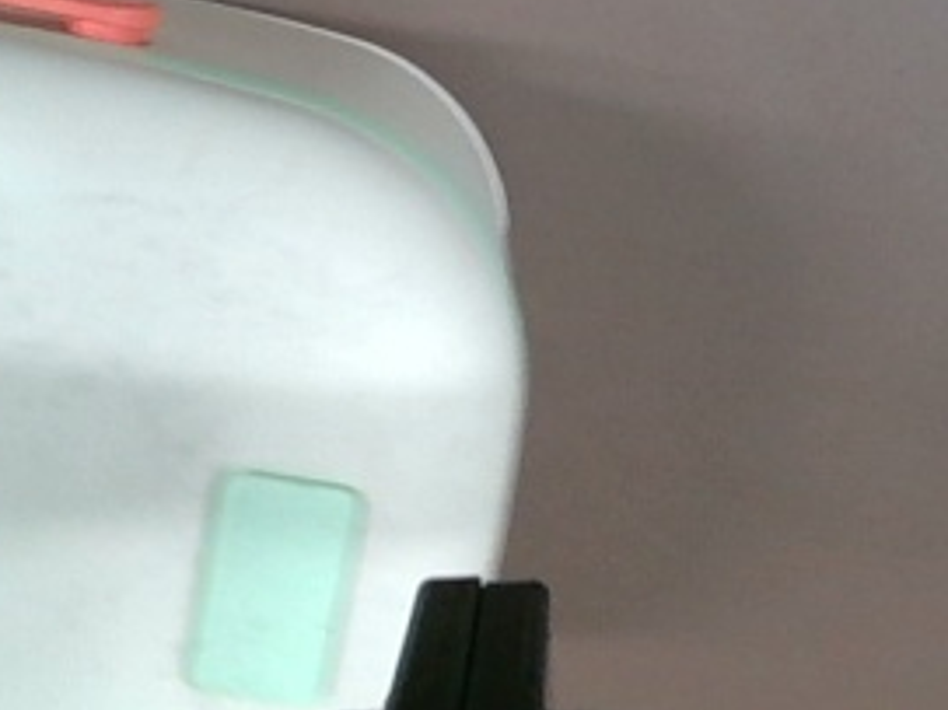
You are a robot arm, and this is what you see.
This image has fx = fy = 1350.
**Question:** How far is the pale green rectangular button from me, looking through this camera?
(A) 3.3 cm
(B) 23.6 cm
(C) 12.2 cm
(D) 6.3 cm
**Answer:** (B) 23.6 cm

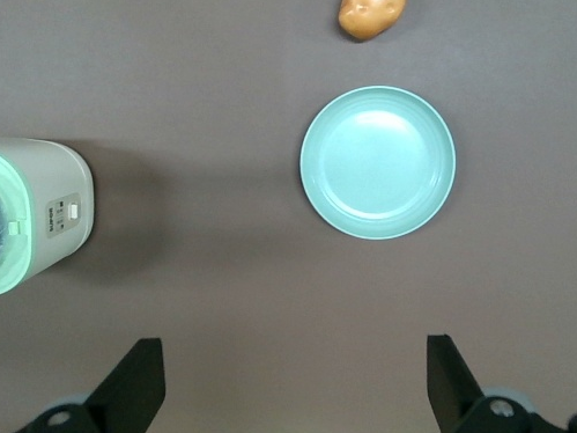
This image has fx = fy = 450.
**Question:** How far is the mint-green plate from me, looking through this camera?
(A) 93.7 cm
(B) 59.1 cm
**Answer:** (B) 59.1 cm

